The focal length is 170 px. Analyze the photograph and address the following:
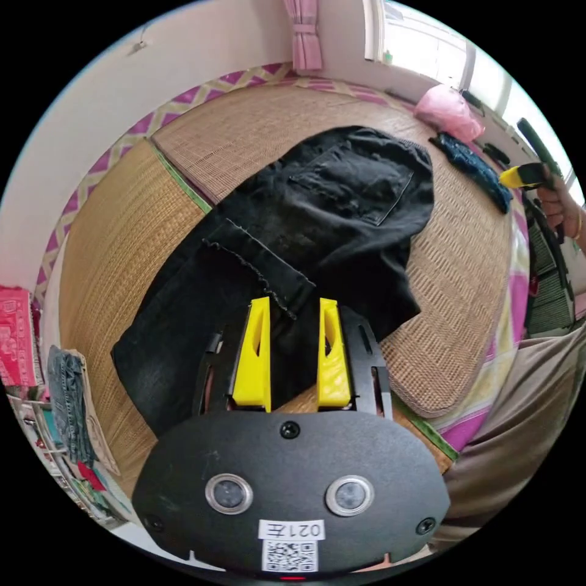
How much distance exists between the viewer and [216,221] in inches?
9.79

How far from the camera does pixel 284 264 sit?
21.6 cm

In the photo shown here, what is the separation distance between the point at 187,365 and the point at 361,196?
35.9cm

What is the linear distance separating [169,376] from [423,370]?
0.349 meters

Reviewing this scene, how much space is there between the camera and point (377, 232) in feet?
0.717

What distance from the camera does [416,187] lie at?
0.837 feet

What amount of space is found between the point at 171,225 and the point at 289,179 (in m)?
0.239

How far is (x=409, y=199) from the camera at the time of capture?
248 millimetres

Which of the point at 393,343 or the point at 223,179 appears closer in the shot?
the point at 393,343

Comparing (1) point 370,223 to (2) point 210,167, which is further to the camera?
(2) point 210,167

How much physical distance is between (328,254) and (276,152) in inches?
11.87

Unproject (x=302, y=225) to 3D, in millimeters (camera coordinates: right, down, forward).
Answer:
(12, -102, 230)

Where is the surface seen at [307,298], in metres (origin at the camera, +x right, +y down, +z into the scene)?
(0.016, 0.000, 0.205)

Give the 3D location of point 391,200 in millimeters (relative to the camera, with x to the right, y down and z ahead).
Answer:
(168, -169, 242)

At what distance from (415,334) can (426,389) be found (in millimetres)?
83

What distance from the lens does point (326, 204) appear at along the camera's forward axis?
24.2 centimetres

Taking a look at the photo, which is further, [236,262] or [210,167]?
[210,167]

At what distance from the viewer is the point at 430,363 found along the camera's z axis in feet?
0.616

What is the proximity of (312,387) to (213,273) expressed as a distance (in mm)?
196

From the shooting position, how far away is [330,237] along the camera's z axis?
0.220 metres

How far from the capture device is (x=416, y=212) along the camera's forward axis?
23.7 centimetres
